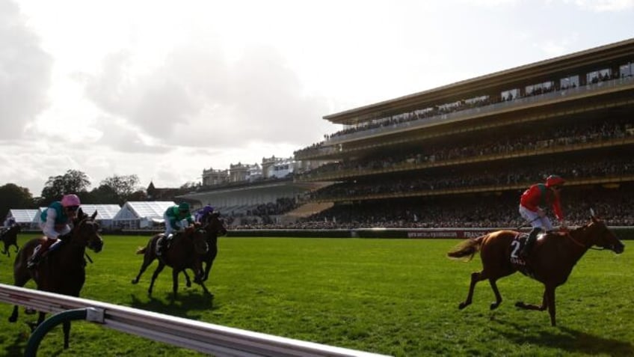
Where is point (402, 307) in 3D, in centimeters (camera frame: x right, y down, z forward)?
(136, 205, 922)

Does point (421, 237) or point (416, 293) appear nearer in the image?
point (416, 293)

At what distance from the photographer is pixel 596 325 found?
752cm

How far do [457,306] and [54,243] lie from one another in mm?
6030

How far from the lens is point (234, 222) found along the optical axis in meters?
68.2

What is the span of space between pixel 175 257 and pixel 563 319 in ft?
22.8

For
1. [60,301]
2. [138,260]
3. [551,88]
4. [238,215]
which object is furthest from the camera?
[238,215]

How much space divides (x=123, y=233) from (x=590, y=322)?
4861 centimetres

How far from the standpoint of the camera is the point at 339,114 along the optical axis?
64.0 meters

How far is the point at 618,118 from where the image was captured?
4012 centimetres

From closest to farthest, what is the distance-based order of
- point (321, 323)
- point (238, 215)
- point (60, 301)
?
point (60, 301)
point (321, 323)
point (238, 215)

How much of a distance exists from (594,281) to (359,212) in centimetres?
4273

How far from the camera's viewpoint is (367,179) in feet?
191

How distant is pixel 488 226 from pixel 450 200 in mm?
13972

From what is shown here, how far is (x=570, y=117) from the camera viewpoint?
41.2 meters

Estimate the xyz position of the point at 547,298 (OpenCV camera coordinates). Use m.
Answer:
(3.12, 1.62, 7.85)

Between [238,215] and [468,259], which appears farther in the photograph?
[238,215]

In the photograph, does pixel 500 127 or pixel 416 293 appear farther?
pixel 500 127

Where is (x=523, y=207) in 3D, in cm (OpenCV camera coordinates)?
(315, 44, 884)

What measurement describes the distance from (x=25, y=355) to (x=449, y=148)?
157ft

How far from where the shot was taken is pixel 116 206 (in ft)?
235

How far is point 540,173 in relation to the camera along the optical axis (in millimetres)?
39938

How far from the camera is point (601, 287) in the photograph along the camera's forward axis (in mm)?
10953
